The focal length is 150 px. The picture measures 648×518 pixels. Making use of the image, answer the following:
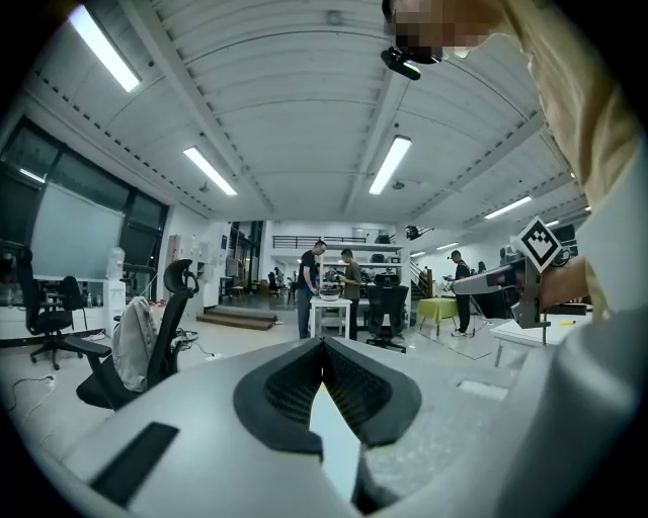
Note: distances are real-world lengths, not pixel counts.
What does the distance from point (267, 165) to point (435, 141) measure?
2814 mm

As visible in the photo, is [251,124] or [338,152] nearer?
[251,124]

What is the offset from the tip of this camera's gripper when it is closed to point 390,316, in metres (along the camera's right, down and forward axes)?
(0.907, 0.733, 1.873)

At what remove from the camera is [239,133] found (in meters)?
1.642

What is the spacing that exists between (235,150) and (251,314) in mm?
3578

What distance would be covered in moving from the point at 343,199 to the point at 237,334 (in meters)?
3.857

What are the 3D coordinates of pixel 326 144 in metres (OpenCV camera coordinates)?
(0.023, -1.772, 2.002)

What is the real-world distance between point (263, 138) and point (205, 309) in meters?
4.254

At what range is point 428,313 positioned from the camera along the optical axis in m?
2.755

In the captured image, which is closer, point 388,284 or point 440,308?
point 388,284

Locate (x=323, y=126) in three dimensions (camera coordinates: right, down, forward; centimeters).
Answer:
(-2.1, -181.5, 169.0)

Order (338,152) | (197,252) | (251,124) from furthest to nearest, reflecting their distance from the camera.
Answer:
(197,252) → (338,152) → (251,124)

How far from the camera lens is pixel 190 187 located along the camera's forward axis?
2738 mm

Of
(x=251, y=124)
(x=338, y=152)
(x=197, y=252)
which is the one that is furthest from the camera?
(x=197, y=252)

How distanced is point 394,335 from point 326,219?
3.418 meters

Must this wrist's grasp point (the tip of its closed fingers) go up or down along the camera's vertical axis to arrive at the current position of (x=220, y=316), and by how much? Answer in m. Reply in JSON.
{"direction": "down", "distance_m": 1.375}

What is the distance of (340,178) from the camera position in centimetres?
284.7

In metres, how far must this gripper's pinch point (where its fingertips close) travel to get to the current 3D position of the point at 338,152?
2.736

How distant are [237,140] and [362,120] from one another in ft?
5.979

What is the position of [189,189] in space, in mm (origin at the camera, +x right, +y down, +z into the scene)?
(-3281, -1720, 2803)

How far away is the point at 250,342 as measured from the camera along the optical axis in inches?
93.10

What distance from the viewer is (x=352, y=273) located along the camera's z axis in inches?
104.66

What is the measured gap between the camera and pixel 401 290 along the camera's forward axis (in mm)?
1952

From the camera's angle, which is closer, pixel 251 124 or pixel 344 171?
pixel 251 124

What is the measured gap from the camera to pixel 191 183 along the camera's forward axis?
8.541 feet

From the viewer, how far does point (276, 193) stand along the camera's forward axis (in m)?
3.352

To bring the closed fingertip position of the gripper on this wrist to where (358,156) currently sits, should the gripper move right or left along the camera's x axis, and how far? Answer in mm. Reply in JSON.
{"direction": "right", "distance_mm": 555}
